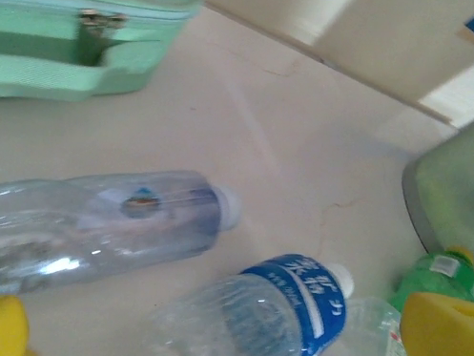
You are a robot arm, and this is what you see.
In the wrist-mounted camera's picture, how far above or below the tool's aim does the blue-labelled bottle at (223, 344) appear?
7.4 centimeters down.

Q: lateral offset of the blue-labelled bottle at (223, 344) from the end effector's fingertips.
0.6 centimeters right.

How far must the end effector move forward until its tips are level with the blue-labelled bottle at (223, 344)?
5.3 centimeters.

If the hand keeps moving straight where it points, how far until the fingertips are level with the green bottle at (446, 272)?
18.8 centimeters.

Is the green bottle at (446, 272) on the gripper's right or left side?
Right.

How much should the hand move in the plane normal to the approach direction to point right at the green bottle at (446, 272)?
20.7 centimeters right and 14.6 centimeters down.

